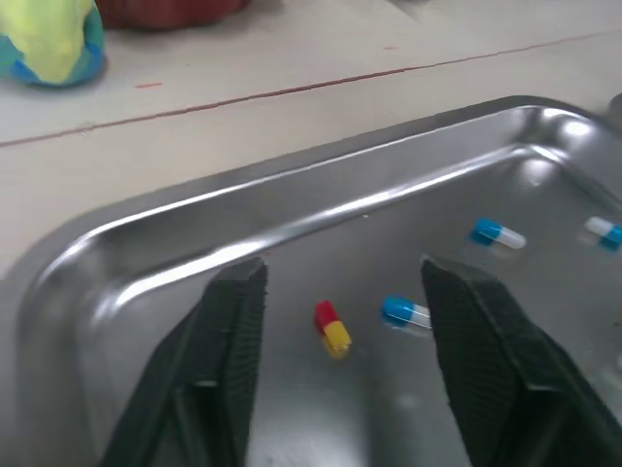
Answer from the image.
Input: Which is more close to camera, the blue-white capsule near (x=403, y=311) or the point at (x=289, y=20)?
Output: I'd say the blue-white capsule near (x=403, y=311).
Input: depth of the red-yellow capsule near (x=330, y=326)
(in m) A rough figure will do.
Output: It's 0.14 metres away.
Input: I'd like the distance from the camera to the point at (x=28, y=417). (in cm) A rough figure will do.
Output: Around 10 centimetres.
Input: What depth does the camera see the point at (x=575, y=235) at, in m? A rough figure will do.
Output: Around 0.19 metres.
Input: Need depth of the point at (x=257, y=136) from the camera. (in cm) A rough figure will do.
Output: Approximately 21 centimetres.
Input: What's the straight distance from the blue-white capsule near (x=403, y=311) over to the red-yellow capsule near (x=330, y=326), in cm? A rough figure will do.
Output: I'd say 3 centimetres.
